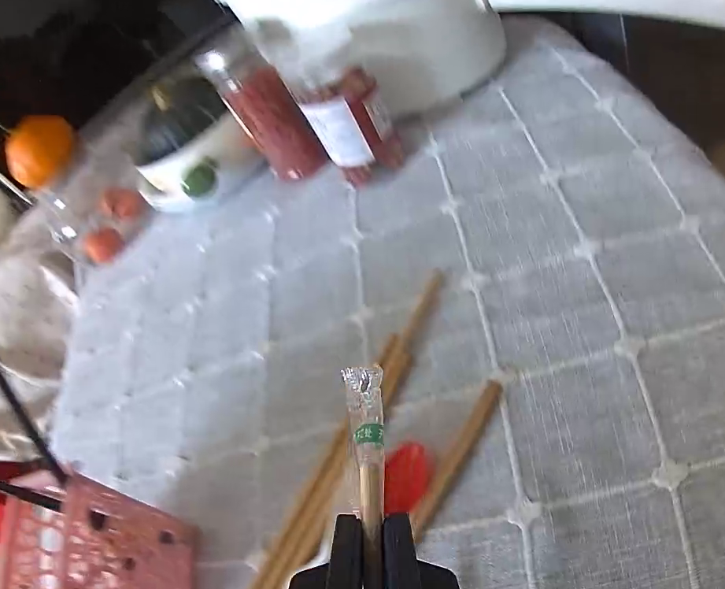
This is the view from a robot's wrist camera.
<question>Has the point at column 490, row 519 got more than 40 centimetres of space between it and the camera? Yes or no?</question>
<answer>no</answer>
<question>From the camera's point of view, how much farther is the point at column 577, row 76 than the point at column 216, row 446?</question>
<answer>7.5 centimetres</answer>
<question>Tell me the distance between the camera and the point at column 612, row 320.</question>
<answer>23.1 centimetres</answer>
<question>Estimate the distance that separates the point at column 542, row 285 and the point at column 216, row 446.</question>
<answer>22.1 centimetres</answer>
<question>How far does the point at column 712, row 90 lie from the point of view of this shot?</question>
<answer>54.0 centimetres</answer>
